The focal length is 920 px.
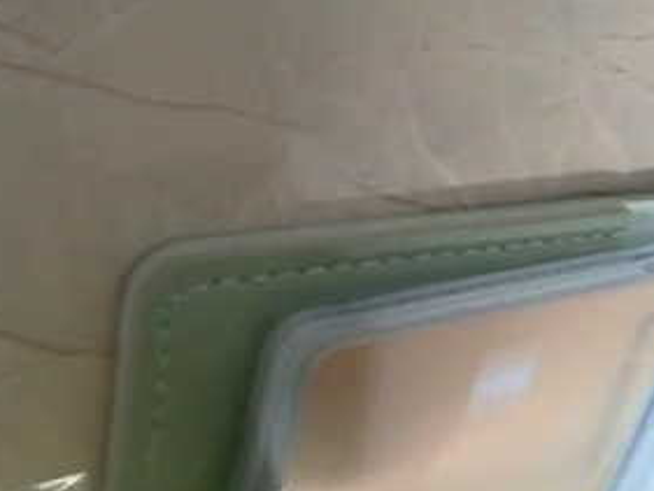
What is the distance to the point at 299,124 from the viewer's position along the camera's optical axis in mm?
79

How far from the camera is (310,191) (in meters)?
0.084

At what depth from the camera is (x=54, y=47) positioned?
0.064 meters

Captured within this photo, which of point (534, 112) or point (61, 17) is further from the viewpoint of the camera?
point (534, 112)

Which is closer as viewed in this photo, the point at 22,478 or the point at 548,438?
the point at 22,478

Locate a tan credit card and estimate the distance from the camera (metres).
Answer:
[508, 382], 0.107 metres

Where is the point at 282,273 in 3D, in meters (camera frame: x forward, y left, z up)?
(0.085, 0.004, -0.003)

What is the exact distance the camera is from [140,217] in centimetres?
7.6

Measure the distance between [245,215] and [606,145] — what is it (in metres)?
0.044

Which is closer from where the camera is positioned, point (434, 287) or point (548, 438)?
point (434, 287)

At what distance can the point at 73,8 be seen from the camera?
63 millimetres

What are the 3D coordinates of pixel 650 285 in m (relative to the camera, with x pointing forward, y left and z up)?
(0.110, -0.039, -0.005)

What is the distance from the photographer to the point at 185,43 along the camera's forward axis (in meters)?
0.069

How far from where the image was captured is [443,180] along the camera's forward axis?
0.299 feet

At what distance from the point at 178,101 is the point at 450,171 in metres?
0.031

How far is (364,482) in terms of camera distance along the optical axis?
10.4 cm

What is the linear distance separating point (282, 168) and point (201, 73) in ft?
0.043
